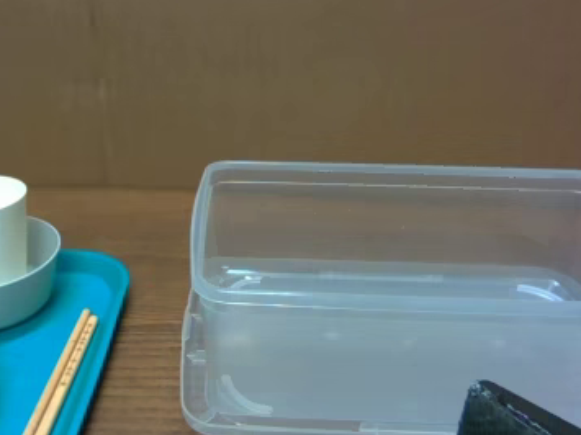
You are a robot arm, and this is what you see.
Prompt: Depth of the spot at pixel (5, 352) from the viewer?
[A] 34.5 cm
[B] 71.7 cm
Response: A

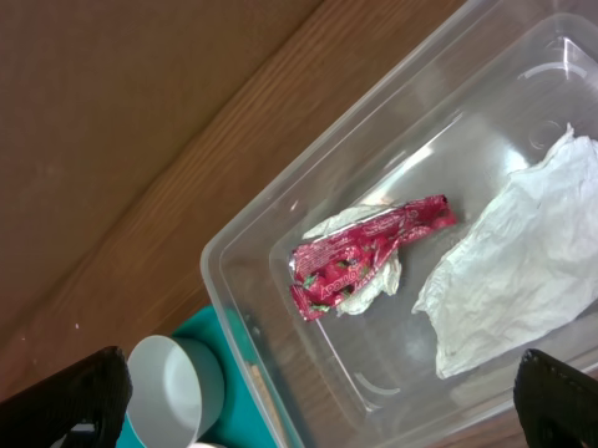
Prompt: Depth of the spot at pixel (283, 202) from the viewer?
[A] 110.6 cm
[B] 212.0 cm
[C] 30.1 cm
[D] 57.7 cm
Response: C

